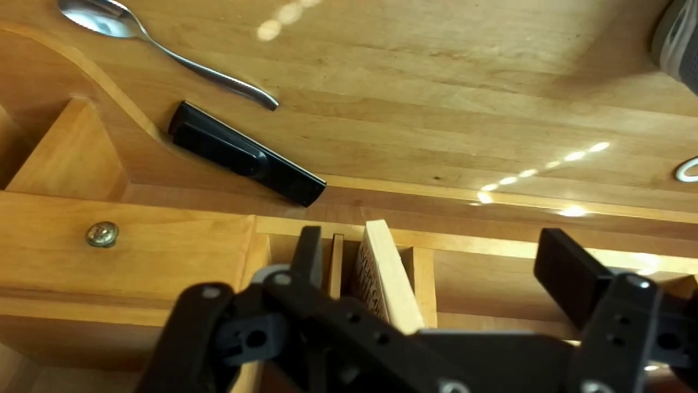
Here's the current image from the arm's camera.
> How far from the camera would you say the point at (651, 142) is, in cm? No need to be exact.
46 centimetres
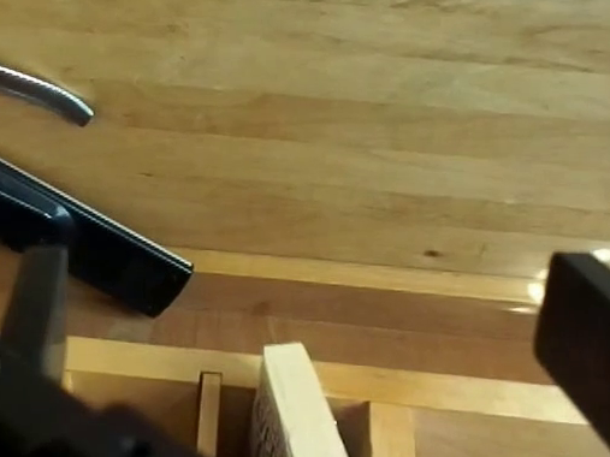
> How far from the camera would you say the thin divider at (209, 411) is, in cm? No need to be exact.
38 centimetres
